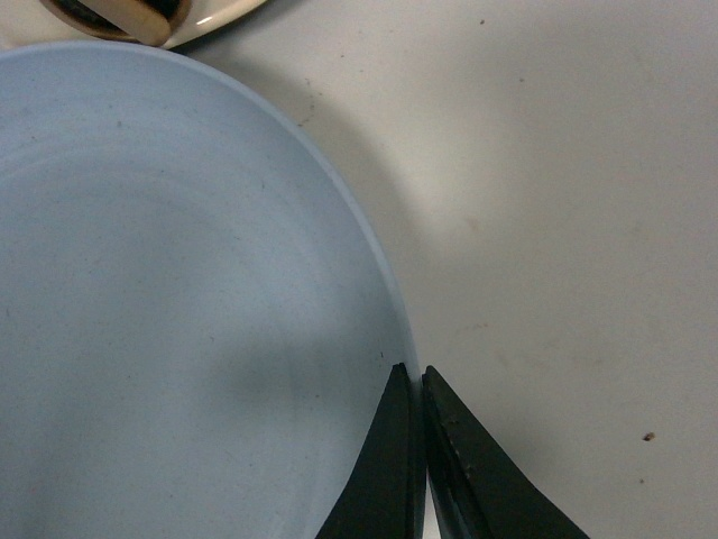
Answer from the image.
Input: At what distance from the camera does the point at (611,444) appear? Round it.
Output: As far as I can tell, the point at (611,444) is 12 cm from the camera.
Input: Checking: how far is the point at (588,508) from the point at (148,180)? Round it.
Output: The estimated distance from the point at (148,180) to the point at (588,508) is 16 cm.
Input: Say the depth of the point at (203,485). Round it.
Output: The point at (203,485) is at a depth of 12 cm.
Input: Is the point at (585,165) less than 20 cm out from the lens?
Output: Yes.
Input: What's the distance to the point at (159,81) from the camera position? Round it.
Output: From where the picture was taken, the point at (159,81) is about 13 cm away.
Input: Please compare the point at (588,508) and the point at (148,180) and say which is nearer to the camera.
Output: In the depth comparison of the point at (588,508) and the point at (148,180), the closer one is the point at (588,508).
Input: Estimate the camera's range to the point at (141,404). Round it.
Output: The estimated depth of the point at (141,404) from the camera is 13 cm.
